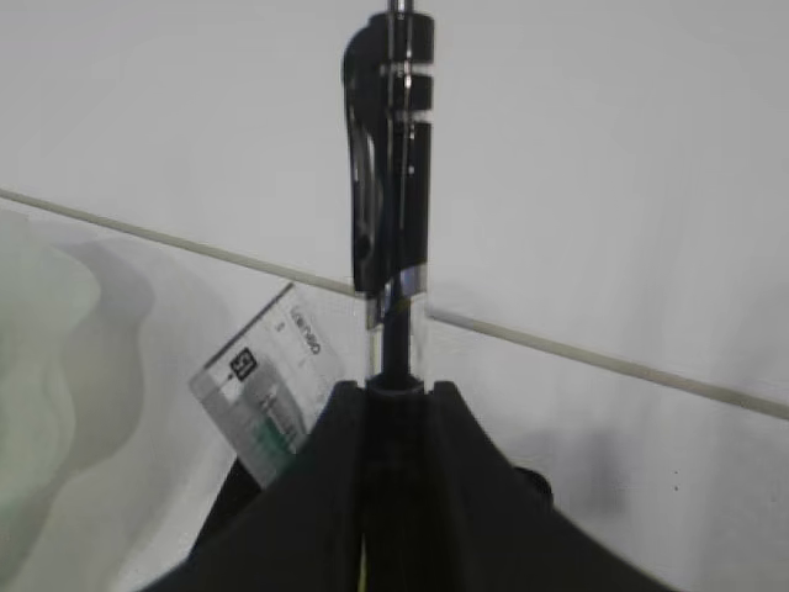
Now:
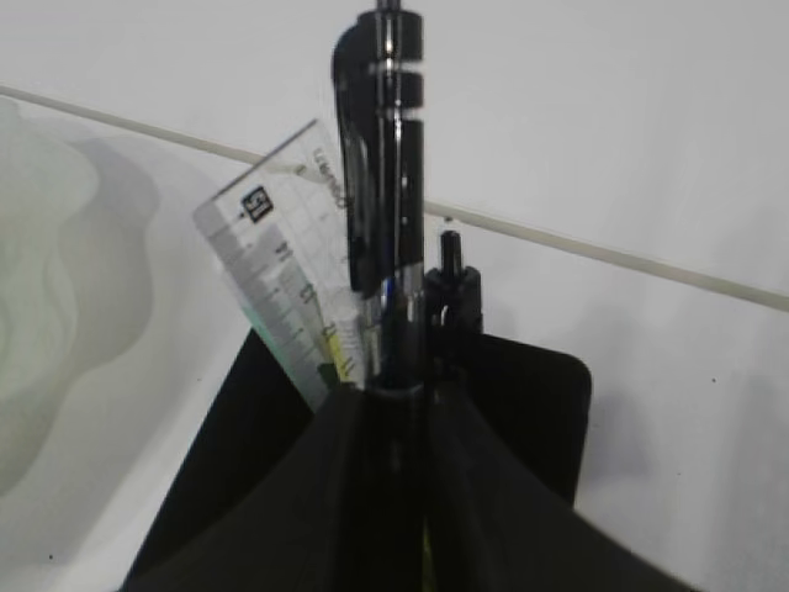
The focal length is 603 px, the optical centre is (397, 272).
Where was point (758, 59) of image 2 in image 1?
[708, 167]
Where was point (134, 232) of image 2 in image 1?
[129, 333]
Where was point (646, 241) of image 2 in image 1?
[610, 339]
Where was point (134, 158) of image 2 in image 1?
[132, 260]
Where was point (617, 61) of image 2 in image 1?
[579, 168]
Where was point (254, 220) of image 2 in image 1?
[241, 378]
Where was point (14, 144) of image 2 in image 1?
[19, 255]
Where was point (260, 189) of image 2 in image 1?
[246, 350]
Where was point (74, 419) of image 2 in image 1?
[64, 523]
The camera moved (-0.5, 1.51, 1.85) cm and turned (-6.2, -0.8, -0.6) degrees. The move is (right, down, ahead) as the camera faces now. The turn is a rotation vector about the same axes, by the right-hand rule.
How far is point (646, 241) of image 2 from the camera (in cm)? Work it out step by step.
Same point in image 1: (610, 339)
Lens distortion: small
Without the rotation = (610, 339) rotated by (6.2, 0.8, 0.6) degrees = (618, 276)
Disparity in y = 276 - 241 = 35 px
Pixels from centre = 276 - 272 = 4 px
Depth = (focal length · move down - pixels from centre · move ahead) / disparity = (603 · 1.51 - 4 · 1.85) / 35 = (910.53 - 7.4) / 35 = 903.13 / 35 = 25.8 cm
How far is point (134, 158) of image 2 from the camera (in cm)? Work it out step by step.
Same point in image 1: (132, 260)
Lens distortion: small
Without the rotation = (132, 260) rotated by (6.2, 0.8, 0.6) degrees = (140, 192)
Disparity in y = 192 - 158 = 34 px
Pixels from centre = 192 - 272 = -80 px
Depth = (focal length · move down - pixels from centre · move ahead) / disparity = (603 · 1.51 - (-80) · 1.85) / 34 = (910.53 - (-148)) / 34 = 1058.53 / 34 = 31.1 cm
